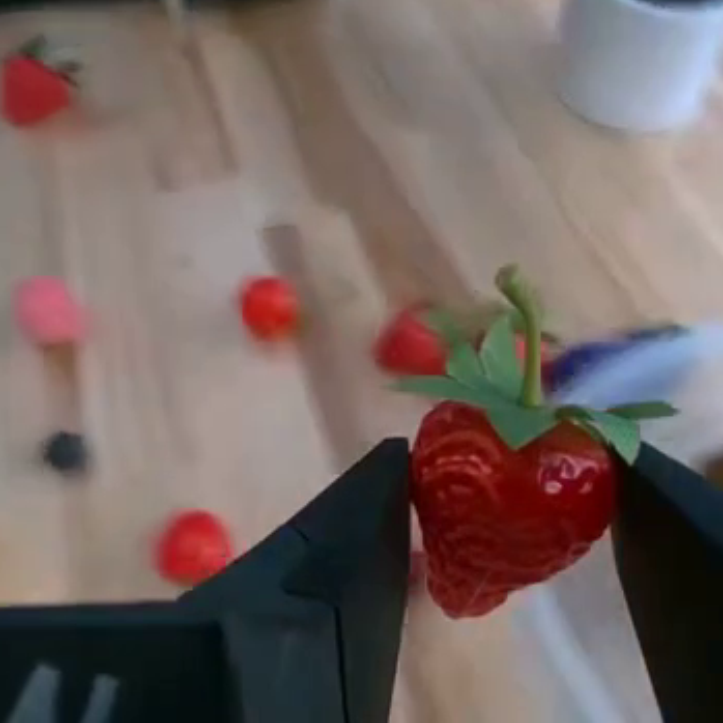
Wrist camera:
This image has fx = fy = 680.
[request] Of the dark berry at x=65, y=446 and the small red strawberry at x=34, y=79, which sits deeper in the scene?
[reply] The small red strawberry, it's more distant.
